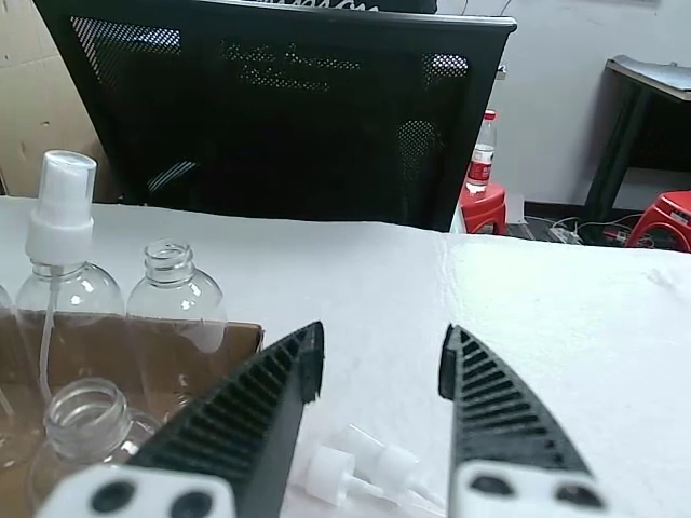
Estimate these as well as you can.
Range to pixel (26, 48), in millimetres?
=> 1137 mm
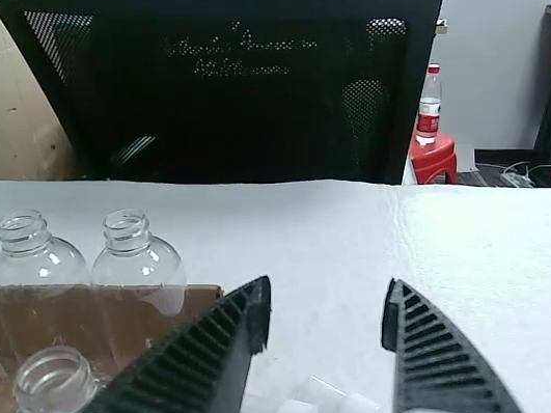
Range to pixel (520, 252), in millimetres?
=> 382 mm
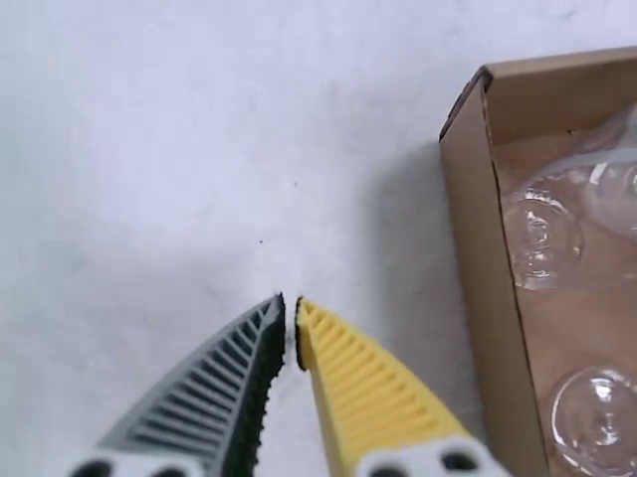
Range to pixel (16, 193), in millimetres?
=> 171 mm
